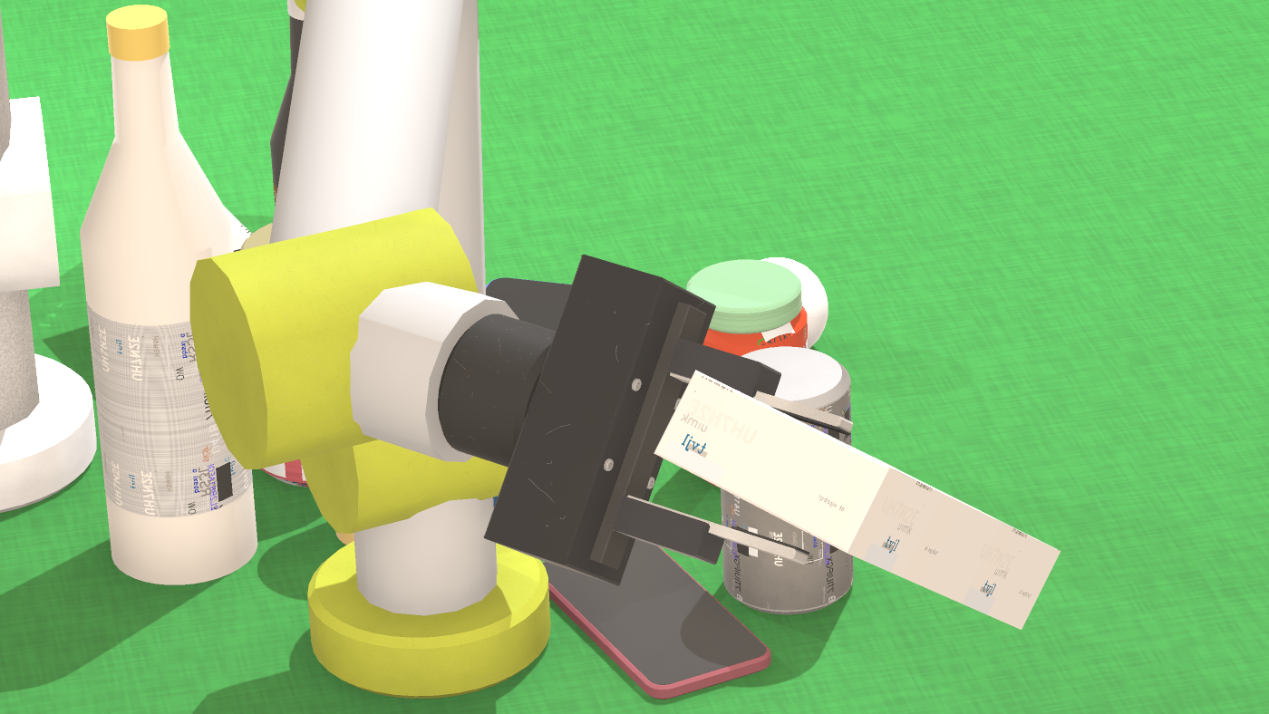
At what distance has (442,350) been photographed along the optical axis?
1.91 metres

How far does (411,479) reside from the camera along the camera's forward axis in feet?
7.41

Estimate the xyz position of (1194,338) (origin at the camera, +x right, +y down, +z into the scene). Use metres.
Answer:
(0.311, -0.010, 2.618)

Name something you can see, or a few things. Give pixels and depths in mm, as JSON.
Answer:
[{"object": "phone", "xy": [659, 624], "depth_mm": 2348}, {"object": "box", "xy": [856, 501], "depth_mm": 1752}]

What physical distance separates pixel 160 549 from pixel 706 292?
31.2 centimetres

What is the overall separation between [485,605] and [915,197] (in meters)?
0.57

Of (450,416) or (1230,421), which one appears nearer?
(450,416)

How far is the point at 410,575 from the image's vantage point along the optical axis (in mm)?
2303

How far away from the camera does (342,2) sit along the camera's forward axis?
206.6cm

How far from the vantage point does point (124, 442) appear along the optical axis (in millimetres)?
2384

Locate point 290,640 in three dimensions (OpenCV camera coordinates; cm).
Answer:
(-17.3, 14.2, 236.3)

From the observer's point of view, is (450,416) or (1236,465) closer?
(450,416)

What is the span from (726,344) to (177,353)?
11.35 inches

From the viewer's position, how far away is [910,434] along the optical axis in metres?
2.53

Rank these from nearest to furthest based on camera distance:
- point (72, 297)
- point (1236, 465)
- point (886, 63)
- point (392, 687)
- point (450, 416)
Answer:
point (450, 416) → point (392, 687) → point (1236, 465) → point (72, 297) → point (886, 63)

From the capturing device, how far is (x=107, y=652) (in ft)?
7.74

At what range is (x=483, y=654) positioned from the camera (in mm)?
2302

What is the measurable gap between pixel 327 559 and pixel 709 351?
0.53 meters
